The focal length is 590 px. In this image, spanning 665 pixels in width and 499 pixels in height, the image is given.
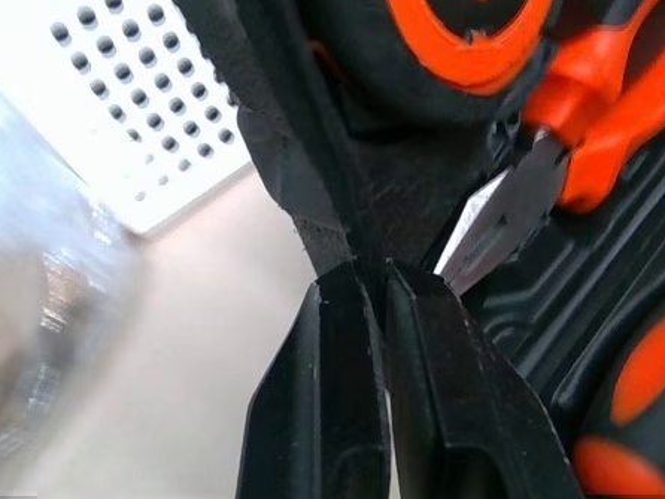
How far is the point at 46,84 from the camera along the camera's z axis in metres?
0.274

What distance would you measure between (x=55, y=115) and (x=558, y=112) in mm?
241

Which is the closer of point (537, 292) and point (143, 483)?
point (537, 292)

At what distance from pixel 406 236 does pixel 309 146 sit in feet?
0.111

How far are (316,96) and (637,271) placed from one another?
10.9 cm

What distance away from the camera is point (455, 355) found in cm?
7.0

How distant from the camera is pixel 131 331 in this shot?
289mm

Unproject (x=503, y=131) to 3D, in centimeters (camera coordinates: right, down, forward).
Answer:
(3.4, -2.3, 11.7)

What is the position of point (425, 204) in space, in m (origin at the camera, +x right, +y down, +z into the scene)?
(0.017, -0.008, 0.107)

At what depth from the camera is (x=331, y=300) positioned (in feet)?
0.273

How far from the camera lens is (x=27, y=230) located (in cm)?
32.3

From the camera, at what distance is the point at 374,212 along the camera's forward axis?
0.313ft

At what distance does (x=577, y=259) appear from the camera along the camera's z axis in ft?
0.490

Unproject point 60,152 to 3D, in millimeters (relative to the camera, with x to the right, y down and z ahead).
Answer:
(-135, -48, 288)

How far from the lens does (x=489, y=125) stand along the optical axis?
11.1cm

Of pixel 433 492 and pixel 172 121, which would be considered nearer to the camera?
pixel 433 492

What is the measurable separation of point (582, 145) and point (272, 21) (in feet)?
0.316

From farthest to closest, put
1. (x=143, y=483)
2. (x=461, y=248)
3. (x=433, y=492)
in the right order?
(x=143, y=483) > (x=461, y=248) > (x=433, y=492)

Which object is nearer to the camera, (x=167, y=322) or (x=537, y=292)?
(x=537, y=292)

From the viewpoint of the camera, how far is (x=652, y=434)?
0.118 m

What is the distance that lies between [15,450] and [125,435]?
0.043 m

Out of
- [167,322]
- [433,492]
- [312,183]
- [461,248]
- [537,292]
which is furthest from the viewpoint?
[167,322]
